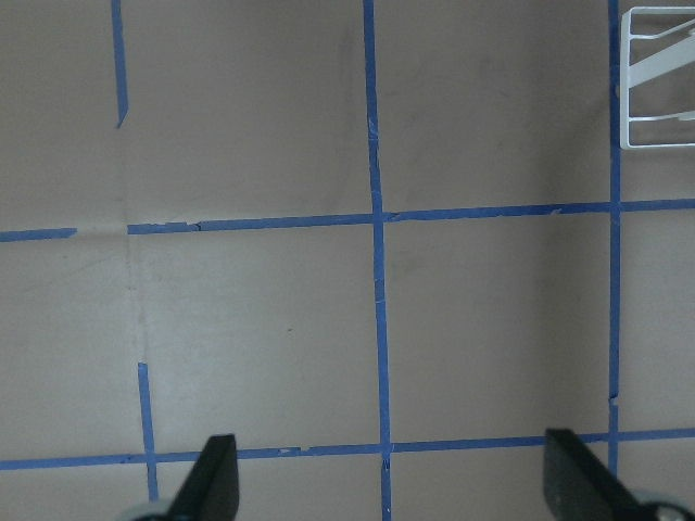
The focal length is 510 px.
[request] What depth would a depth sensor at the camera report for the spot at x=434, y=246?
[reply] 51.1 cm
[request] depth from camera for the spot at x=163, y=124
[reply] 49.8 cm
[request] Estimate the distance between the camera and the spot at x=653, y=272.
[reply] 51.4 cm
